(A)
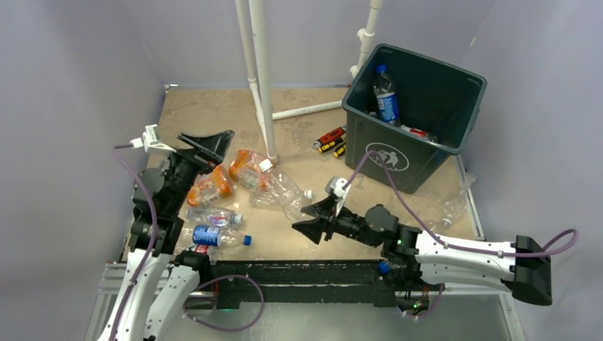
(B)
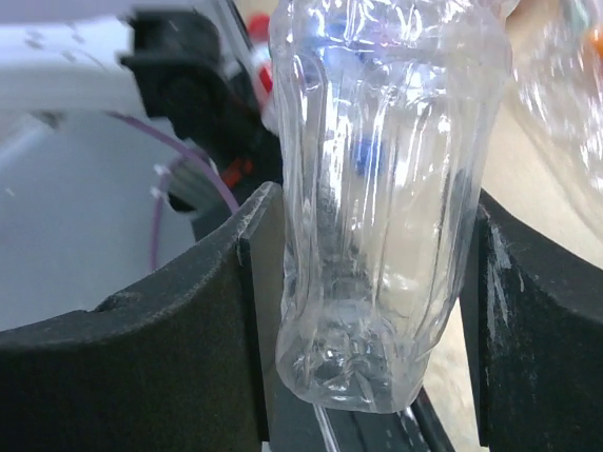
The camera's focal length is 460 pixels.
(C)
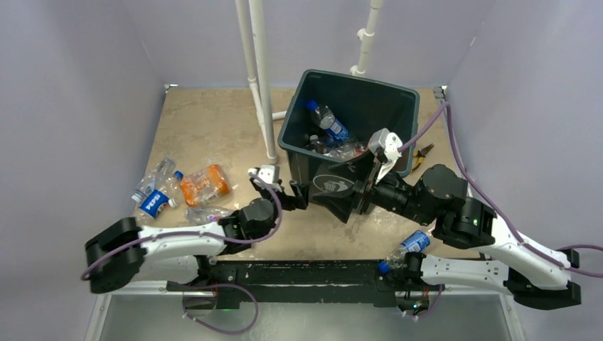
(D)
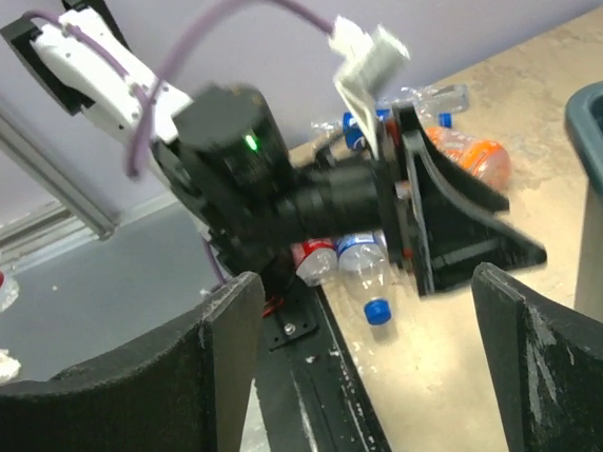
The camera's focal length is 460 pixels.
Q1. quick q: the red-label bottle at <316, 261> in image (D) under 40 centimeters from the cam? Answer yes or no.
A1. No

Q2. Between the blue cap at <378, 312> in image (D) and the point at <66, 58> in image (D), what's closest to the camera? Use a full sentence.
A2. Of the blue cap at <378, 312> in image (D) and the point at <66, 58> in image (D), the one in front from the camera's view is the point at <66, 58> in image (D).

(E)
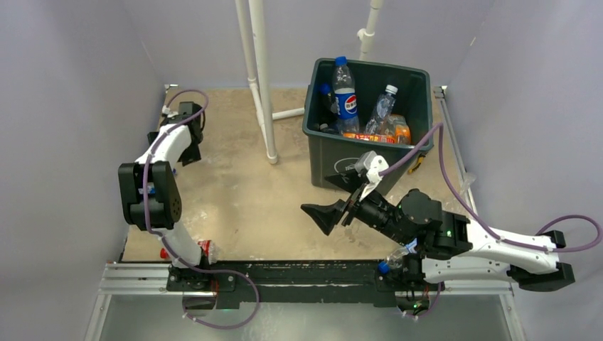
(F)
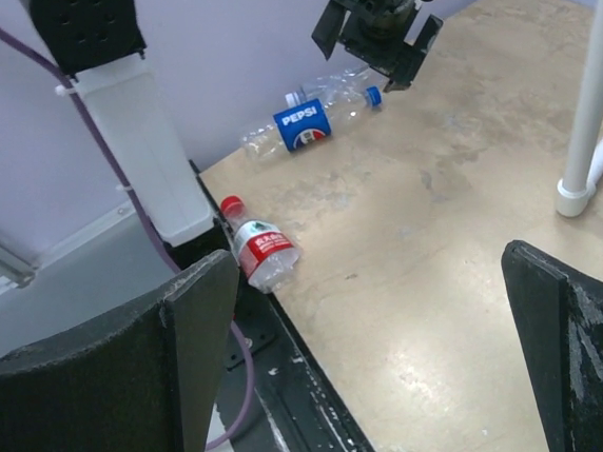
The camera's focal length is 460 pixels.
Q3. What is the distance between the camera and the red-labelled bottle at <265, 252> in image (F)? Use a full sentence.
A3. Measured from the camera, the red-labelled bottle at <265, 252> in image (F) is 59.0 centimeters away.

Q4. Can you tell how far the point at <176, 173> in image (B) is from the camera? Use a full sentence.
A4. From where the picture was taken, the point at <176, 173> in image (B) is about 46.4 centimeters away.

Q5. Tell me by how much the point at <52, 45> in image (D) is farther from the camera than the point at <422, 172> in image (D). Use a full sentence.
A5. From the camera, the point at <52, 45> in image (D) is more distant than the point at <422, 172> in image (D) by 16.0 centimeters.

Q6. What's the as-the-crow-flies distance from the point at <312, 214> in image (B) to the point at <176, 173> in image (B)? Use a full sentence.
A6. Measured in 3D, the distance from the point at <312, 214> in image (B) to the point at <176, 173> in image (B) is 36.2 centimeters.

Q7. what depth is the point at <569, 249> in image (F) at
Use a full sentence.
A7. Looking through the camera, the point at <569, 249> in image (F) is about 52.3 centimeters away.

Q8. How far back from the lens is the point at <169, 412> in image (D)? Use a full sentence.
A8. Relative to the camera, the point at <169, 412> in image (D) sits at a depth of 9.0 centimeters.

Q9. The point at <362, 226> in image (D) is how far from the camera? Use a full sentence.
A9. The range from the camera to the point at <362, 226> in image (D) is 31.4 centimeters.

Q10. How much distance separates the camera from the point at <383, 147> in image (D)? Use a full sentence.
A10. The scene depth at the point at <383, 147> in image (D) is 28.8 centimeters.

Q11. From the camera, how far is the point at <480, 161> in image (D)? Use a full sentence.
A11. In camera coordinates, the point at <480, 161> in image (D) has a depth of 60.2 centimeters.

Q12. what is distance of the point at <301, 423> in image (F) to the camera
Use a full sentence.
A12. Measured from the camera, the point at <301, 423> in image (F) is 50.9 centimeters away.

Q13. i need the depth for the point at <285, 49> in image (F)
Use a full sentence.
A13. From where the picture was taken, the point at <285, 49> in image (F) is about 72.9 centimeters away.

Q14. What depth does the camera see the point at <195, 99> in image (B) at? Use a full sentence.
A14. Measured from the camera, the point at <195, 99> in image (B) is 39.4 centimeters away.

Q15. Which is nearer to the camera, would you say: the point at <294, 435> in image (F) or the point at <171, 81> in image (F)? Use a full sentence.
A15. Of the point at <294, 435> in image (F) and the point at <171, 81> in image (F), the camera is closer to the point at <294, 435> in image (F).

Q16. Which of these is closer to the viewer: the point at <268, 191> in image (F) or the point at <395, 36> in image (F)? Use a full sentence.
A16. For the point at <268, 191> in image (F) versus the point at <395, 36> in image (F), closer to the camera is the point at <395, 36> in image (F).

